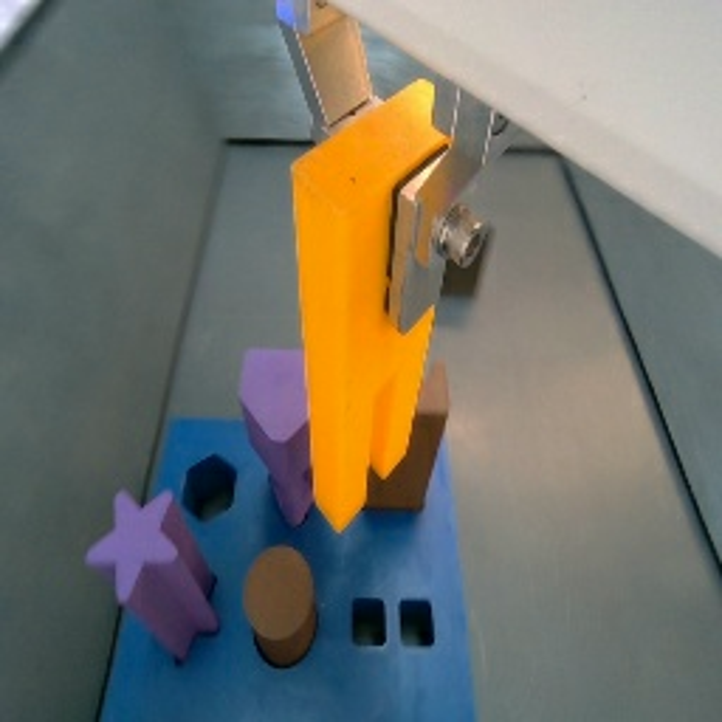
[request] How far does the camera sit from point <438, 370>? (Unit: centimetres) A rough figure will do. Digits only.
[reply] 27
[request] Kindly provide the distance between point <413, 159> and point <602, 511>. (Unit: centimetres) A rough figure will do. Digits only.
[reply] 37
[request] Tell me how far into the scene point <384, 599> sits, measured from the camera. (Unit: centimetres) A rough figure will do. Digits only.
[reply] 30
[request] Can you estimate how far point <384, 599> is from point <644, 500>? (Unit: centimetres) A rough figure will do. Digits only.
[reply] 26
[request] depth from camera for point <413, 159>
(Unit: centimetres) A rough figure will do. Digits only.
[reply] 12
